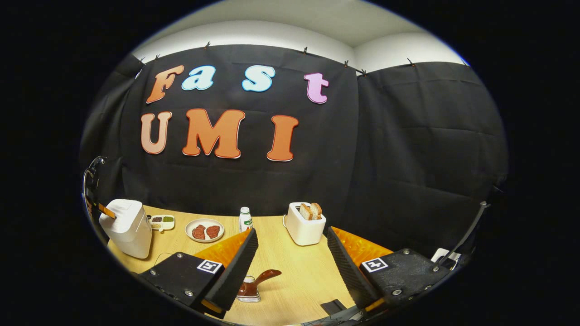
(1) i need the depth for the surface at (300, 97)
In cm, please.
Solution: 81.9 centimetres
(2) Tell me how far into the scene the surface at (400, 153) sits, measured from the camera. In cm, please.
Solution: 71.6 centimetres
(3) In this picture, how far from the camera is the surface at (228, 90)? In cm, please.
Solution: 67.7 centimetres
(4) How far off is the surface at (256, 164) from the surface at (400, 153)? In cm, please.
Solution: 88.3 centimetres
(5) How far does the camera sit from the surface at (185, 105)? In cm, please.
Solution: 61.1 centimetres
(6) Please report the distance between the lens and the surface at (280, 198). In cm, please.
Solution: 89.2 centimetres
